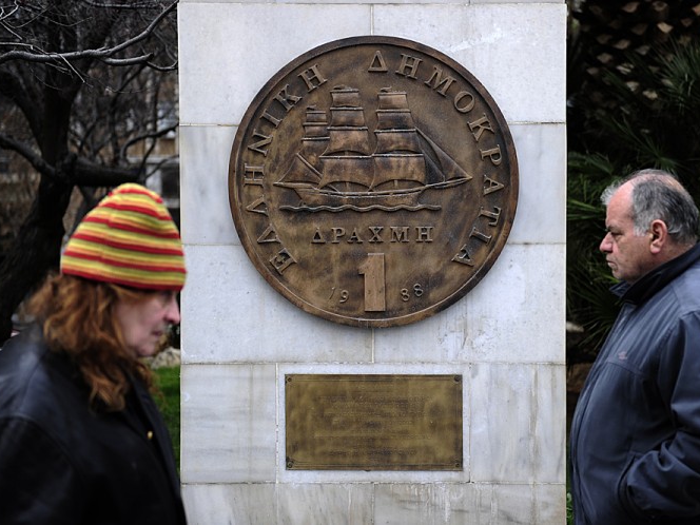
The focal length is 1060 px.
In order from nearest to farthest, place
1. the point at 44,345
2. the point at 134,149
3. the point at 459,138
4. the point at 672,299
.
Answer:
1. the point at 44,345
2. the point at 672,299
3. the point at 459,138
4. the point at 134,149

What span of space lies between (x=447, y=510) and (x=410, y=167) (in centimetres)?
181

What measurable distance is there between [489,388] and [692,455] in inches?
88.0

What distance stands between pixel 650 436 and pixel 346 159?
2.47m

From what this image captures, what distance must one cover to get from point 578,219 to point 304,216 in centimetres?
342

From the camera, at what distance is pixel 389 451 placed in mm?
5517

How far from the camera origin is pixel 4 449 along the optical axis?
2.12 metres

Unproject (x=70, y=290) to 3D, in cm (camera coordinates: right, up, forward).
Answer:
(-61, -6, 233)

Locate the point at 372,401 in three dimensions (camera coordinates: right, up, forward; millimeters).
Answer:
(118, -723, 5518)

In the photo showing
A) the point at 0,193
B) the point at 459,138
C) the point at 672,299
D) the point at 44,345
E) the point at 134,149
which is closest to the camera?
the point at 44,345

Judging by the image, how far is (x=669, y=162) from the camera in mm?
8551

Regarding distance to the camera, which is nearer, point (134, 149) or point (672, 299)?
point (672, 299)

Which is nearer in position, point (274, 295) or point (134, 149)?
point (274, 295)

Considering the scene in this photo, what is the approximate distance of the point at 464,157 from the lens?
5516 millimetres

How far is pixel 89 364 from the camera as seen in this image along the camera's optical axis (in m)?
2.29

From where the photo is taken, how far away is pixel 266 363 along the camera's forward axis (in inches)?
219

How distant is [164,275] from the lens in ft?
7.84

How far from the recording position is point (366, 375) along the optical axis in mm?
5535

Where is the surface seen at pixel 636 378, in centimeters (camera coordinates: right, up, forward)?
(97, -39, 356)

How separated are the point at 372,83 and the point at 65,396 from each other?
3579mm

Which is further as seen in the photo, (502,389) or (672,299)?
(502,389)

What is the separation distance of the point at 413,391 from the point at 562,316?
0.88 meters

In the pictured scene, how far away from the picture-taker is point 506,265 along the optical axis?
18.3ft
